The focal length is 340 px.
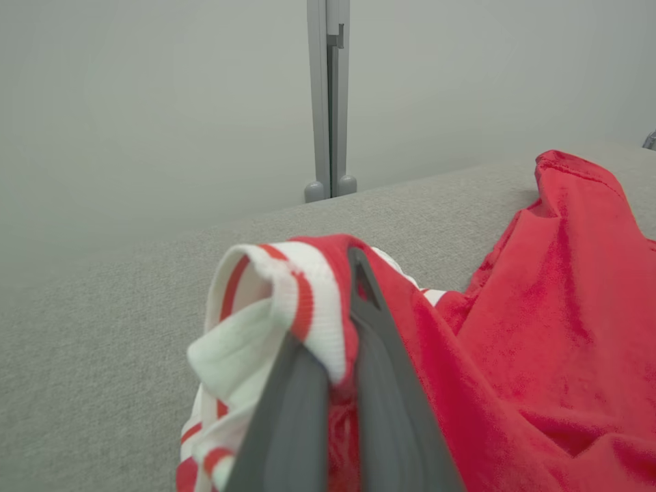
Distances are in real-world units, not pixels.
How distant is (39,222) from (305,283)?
61.6 cm

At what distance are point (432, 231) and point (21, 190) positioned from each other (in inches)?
22.25

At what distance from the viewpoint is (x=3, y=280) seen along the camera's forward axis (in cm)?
27.8

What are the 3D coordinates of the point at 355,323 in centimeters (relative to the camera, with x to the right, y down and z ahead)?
(0.6, 1.7, 7.6)

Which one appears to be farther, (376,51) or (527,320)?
(376,51)

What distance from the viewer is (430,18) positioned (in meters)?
0.54

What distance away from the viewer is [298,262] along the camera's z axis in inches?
3.10

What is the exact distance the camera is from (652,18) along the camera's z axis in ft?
2.25

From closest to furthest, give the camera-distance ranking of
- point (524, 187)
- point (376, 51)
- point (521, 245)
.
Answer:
point (521, 245), point (524, 187), point (376, 51)

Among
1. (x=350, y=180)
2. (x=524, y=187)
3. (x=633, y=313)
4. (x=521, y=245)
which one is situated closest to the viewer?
(x=633, y=313)

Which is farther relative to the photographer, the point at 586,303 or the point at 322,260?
the point at 586,303

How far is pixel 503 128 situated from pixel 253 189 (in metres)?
0.57

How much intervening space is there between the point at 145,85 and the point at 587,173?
1.776ft

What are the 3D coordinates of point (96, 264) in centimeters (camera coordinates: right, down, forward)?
(-19.3, 1.5, 28.9)

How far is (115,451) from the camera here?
158 mm

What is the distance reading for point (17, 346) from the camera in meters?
0.21

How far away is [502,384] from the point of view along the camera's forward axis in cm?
15.6

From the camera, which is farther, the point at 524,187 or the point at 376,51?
the point at 376,51

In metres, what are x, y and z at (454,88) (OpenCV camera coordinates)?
(0.248, -0.309, 0.632)

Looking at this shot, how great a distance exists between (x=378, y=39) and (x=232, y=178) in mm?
335

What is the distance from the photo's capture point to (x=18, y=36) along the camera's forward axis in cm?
39.0

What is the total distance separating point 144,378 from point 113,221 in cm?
45.5

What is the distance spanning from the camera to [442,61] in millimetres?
591
